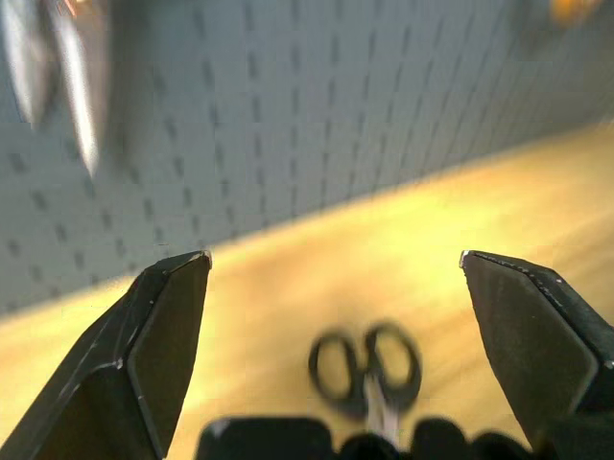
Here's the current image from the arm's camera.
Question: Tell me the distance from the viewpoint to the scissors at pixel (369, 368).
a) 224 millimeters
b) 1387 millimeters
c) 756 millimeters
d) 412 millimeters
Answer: a

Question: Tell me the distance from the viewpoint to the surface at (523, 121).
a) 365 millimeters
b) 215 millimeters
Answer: a

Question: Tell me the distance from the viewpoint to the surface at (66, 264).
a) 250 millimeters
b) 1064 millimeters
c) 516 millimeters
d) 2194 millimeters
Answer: a

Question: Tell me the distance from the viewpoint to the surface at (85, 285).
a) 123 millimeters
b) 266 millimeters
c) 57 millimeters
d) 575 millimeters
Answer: b

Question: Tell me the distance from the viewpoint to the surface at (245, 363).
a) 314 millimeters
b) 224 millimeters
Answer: b

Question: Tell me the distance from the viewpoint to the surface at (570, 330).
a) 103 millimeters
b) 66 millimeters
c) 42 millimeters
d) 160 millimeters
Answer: b

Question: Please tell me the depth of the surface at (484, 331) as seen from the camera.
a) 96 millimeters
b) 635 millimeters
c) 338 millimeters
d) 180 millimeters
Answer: a

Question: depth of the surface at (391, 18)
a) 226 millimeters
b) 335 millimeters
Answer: a

